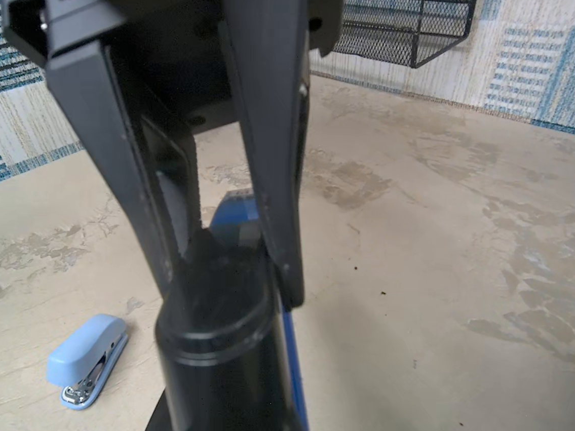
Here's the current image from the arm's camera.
* **the blue stapler real width:** 4.2 cm
* **the blue stapler depth value:** 23.2 cm
